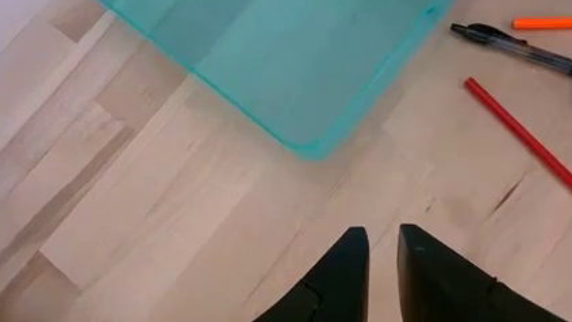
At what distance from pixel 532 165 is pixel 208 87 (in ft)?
0.784

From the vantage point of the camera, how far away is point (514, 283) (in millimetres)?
268

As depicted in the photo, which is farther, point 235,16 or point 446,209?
point 235,16

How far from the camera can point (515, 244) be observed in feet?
0.898

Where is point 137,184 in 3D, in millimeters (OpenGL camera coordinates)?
(-108, -18, -331)

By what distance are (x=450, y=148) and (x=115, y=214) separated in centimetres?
24.4

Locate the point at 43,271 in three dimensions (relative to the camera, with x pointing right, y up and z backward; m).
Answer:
(-0.172, -0.079, -0.328)

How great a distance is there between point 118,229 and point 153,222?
26 millimetres

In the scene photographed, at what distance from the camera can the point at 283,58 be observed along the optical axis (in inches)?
13.18

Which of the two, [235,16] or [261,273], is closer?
[261,273]

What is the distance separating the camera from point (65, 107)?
0.357 meters

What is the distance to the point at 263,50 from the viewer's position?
1.113 ft

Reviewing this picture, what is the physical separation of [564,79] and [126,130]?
324 mm

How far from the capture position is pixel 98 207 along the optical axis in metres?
0.332

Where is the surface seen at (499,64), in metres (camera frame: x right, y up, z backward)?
(0.155, 0.070, -0.304)

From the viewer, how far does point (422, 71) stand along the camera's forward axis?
314 mm

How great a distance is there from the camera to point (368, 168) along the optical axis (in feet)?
0.997

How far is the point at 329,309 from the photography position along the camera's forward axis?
0.063 m

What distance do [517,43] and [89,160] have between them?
1.070 ft

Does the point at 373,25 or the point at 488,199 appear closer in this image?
the point at 488,199

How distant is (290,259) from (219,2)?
0.208m
